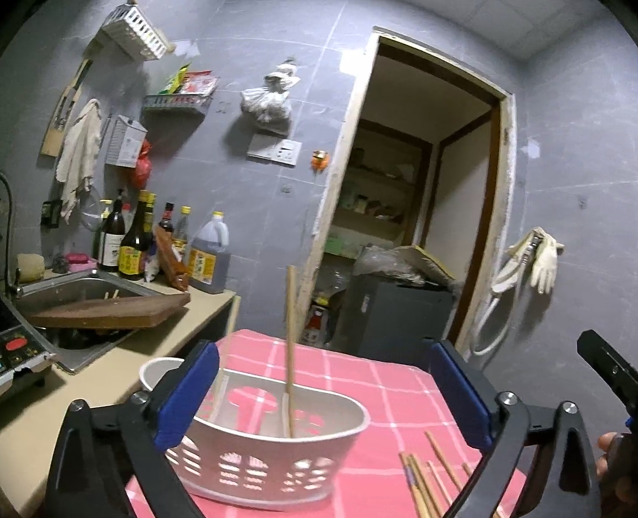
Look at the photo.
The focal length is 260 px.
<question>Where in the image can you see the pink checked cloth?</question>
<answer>(x=388, y=390)</answer>
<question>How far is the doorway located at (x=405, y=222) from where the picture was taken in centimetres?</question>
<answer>215</answer>
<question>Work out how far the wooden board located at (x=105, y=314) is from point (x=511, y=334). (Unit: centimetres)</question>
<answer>124</answer>
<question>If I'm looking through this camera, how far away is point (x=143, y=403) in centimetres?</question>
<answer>6</answer>
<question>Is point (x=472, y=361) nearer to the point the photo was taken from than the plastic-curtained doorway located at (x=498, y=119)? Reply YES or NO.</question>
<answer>no plastic-curtained doorway in view</answer>
